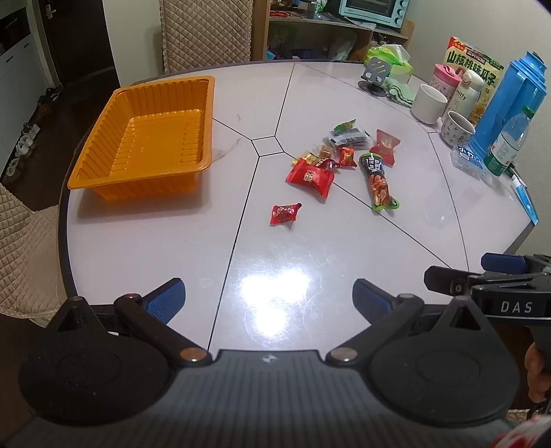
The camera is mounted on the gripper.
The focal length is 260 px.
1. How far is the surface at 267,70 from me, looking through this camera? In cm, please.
62.0 cm from the camera.
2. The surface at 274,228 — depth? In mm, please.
It's about 348 mm away.
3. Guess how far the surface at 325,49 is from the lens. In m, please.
The camera is 1.337 m from the surface at 325,49.
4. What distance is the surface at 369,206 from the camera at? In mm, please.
Approximately 384 mm.
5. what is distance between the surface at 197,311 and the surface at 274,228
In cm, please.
They're about 14.9 cm apart.
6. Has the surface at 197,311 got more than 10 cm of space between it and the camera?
Yes.
